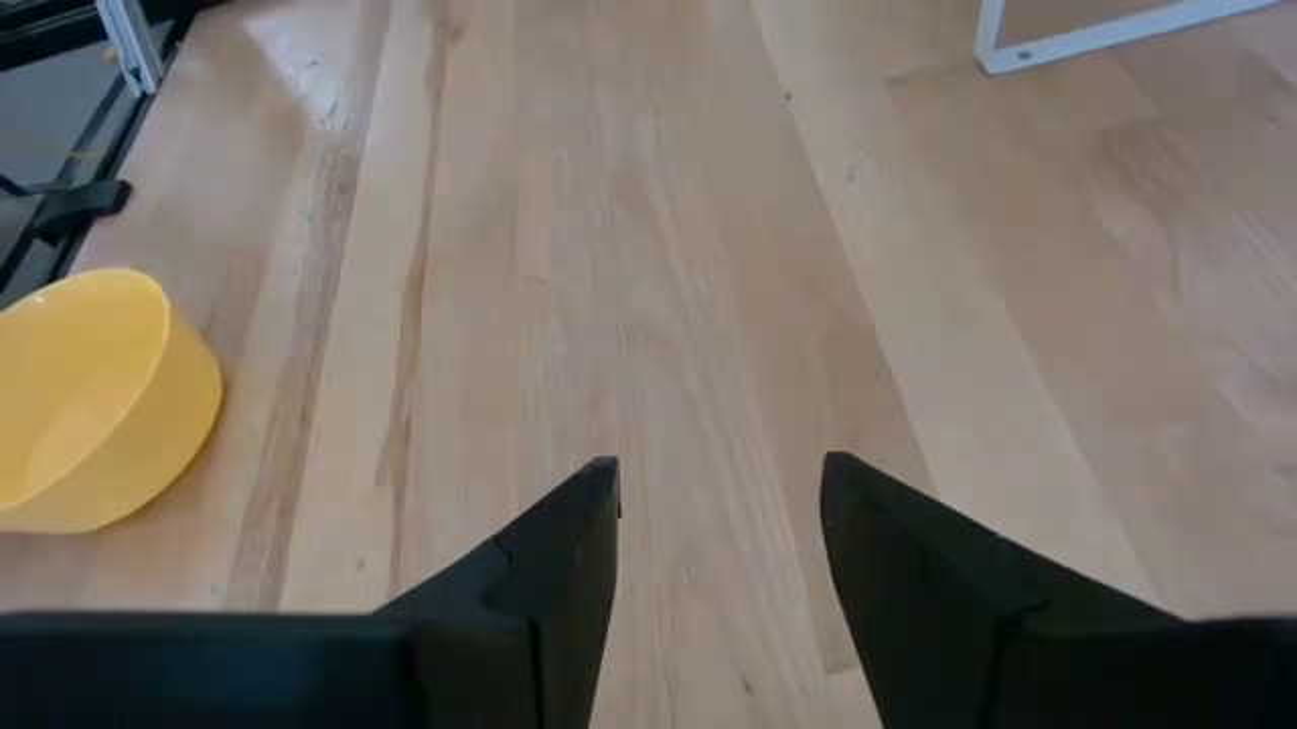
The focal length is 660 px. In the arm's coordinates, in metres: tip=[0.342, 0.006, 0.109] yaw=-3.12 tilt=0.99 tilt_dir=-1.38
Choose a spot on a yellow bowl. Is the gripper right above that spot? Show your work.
Yellow bowl: pixel (92, 406)
Where the gripper would land: (778, 633)
Gap right in the picture ≈ -0.311 m
Gap up in the picture ≈ 0.113 m
Picture right, in the arm's axes = (cos(yaw), sin(yaw)) = (cos(-3.12), sin(-3.12)) = (-1.000, -0.022)
Picture up, in the arm's axes = (-sin(yaw), cos(yaw)) = (0.022, -1.000)
Move = gap right × picture right + gap up × picture up = -0.311 × (-1.000, -0.022) + 0.113 × (0.022, -1.000) = (0.313, -0.106) m
Goal = tip + move = (0.342, 0.006) + (0.313, -0.106) = (0.655, -0.100) m
Distance to move = √(0.313² + (-0.106)²) = 0.330 m
Lined up (within 0.02 m)? 0.330 ≥ 0.02, so no
